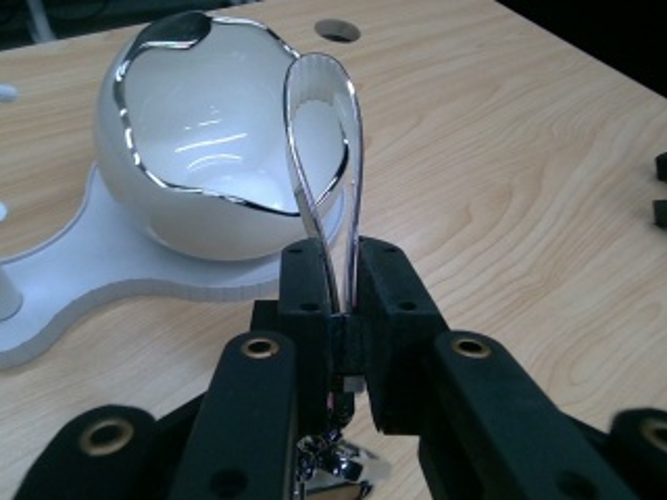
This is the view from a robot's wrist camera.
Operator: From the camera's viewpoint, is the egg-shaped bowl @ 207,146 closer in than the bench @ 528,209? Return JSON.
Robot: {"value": true}
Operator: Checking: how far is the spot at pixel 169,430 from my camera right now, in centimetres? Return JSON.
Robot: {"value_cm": 6.2}
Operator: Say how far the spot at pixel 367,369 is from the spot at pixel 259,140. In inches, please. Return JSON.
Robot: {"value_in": 8.9}
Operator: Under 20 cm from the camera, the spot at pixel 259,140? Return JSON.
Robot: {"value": false}
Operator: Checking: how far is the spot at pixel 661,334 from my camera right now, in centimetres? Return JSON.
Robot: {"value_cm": 30.7}
